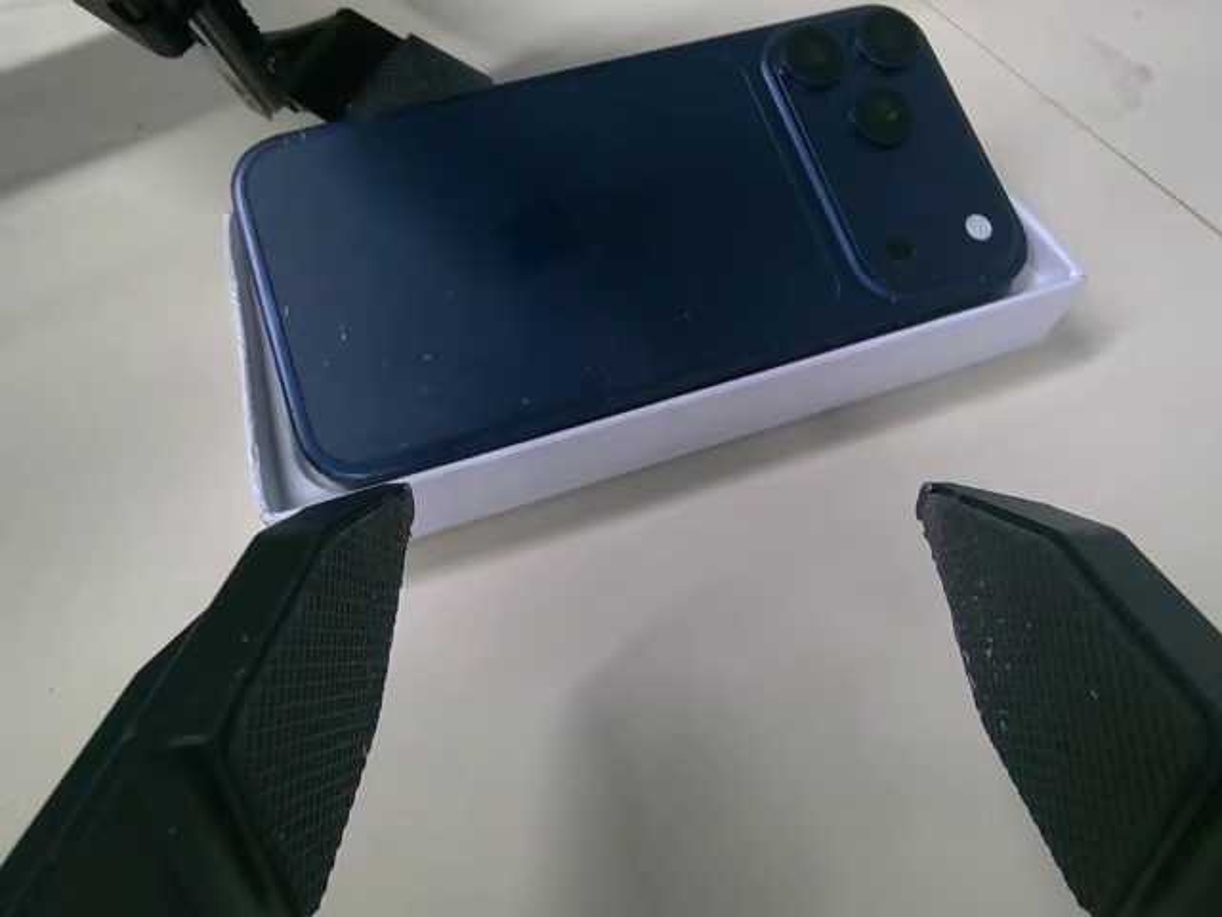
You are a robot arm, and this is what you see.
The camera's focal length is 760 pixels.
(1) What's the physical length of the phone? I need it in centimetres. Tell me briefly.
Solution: Best guess, 16.7 cm.
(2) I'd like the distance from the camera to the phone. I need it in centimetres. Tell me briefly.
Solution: The phone sits about 15.9 cm away.
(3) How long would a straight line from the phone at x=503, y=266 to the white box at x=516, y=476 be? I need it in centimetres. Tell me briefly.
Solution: Looks like 4.5 cm.
